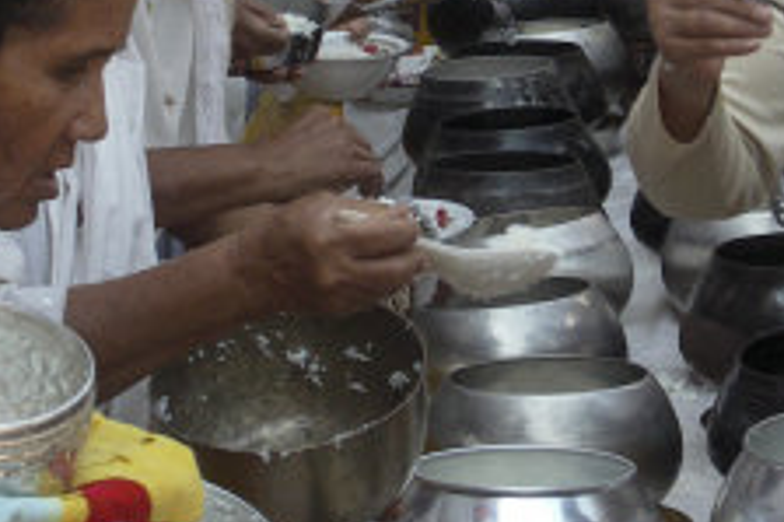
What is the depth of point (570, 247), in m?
3.346
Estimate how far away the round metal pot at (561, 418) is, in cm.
273.4
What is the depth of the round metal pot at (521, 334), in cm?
304.5
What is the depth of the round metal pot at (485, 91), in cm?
410.5
